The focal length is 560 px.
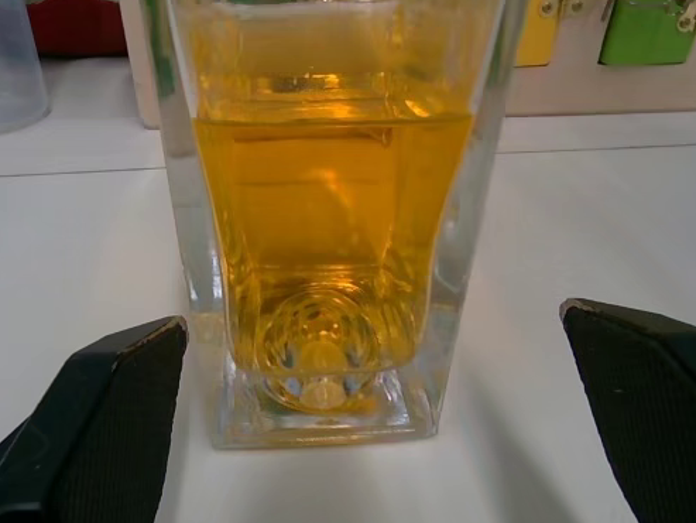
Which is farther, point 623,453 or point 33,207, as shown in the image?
point 33,207

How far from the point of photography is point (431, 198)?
0.370 ft

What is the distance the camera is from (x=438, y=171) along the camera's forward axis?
108 millimetres

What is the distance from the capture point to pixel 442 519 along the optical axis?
11.2 centimetres

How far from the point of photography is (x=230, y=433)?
0.126 metres

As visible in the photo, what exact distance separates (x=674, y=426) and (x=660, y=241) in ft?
0.508

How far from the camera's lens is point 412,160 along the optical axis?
0.104 m

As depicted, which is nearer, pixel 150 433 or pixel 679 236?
pixel 150 433

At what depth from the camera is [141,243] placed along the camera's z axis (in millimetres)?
192

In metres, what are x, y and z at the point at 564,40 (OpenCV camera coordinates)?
(0.104, -0.106, 0.272)

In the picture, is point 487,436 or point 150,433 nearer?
point 150,433

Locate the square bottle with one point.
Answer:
[325, 221]

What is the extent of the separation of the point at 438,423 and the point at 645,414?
2.37 inches

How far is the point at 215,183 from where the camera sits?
0.099 m

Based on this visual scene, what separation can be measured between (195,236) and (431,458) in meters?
0.071

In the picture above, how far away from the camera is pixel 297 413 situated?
0.127 meters

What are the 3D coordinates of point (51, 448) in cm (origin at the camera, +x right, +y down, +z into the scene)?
(-3.2, 2.0, 5.8)

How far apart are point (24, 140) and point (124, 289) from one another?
144mm
